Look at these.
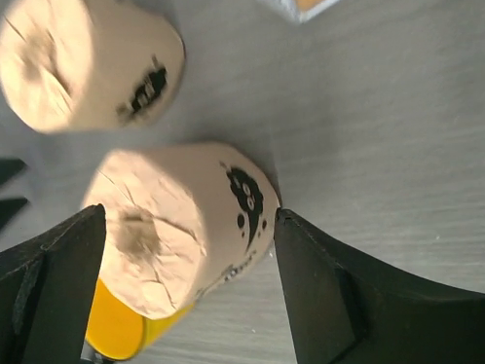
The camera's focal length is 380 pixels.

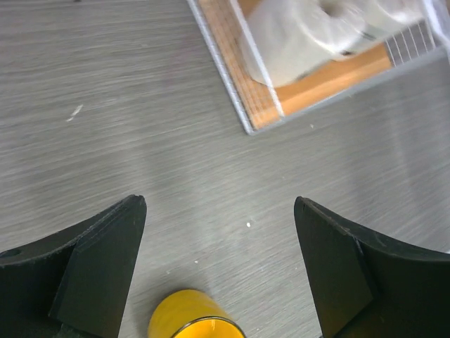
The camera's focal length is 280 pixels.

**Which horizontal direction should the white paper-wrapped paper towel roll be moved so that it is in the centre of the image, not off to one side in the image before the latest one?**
right

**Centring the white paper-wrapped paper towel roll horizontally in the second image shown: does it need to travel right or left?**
left

